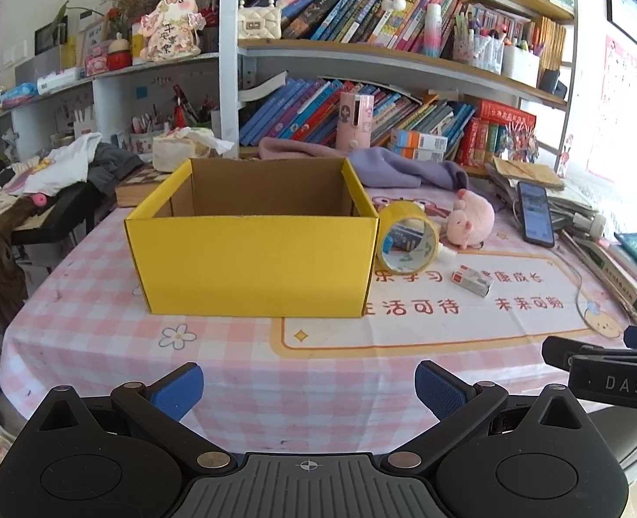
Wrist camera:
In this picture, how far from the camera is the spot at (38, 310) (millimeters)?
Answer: Approximately 311 mm.
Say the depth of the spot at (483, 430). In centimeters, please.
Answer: 7.1 cm or so.
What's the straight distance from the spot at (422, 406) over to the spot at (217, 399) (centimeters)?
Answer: Roughly 21.8 cm in a straight line.
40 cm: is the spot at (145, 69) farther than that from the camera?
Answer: yes
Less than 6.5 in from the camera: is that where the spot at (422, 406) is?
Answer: no
